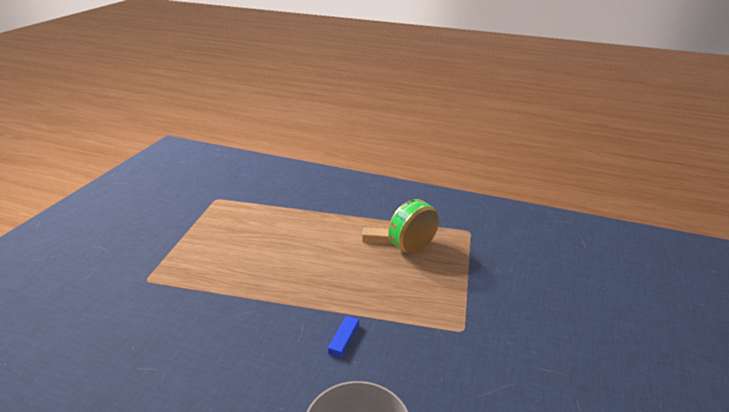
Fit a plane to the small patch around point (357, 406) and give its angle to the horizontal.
77 deg.
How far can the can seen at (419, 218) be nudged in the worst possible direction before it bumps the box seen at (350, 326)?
6 in.
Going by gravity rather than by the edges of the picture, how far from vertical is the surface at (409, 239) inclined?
0 deg.
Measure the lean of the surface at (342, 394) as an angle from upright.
3 deg.
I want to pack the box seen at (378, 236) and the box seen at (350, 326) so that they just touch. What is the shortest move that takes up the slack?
7 in.
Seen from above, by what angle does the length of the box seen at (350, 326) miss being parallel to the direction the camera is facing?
20 deg.
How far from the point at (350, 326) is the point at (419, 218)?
8 in.
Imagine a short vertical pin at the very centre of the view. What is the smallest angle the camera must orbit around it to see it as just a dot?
57 deg.
